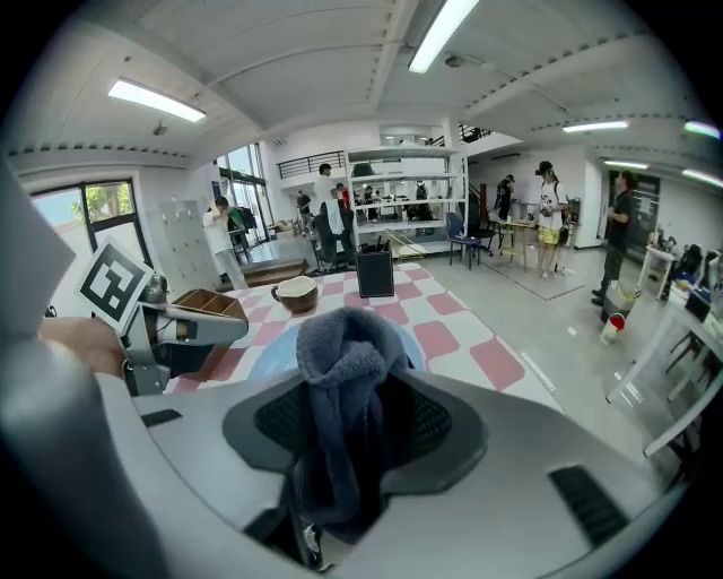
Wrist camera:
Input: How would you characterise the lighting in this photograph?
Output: The scene is brightly lit by ceiling lights and daylight from the windows.
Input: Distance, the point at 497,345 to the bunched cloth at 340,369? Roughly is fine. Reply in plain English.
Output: The estimated distance from the bunched cloth at 340,369 to the point at 497,345 is 30 cm.
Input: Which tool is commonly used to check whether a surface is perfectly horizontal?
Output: A spirit level
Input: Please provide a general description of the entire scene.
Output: The photograph shows a large, bright indoor workspace seen through a wide-angle lens, with a gripper in the foreground. Ahead of it is a table with a checked covering and several objects on it. Several people, shelving and other tables are visible in the background.
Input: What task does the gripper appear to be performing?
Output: Picking up or moving a cloth
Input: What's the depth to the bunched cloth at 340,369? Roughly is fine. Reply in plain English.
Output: In camera coordinates, the bunched cloth at 340,369 has a depth of 7 cm.
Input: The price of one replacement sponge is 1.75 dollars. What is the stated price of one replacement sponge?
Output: 1.75 dollars
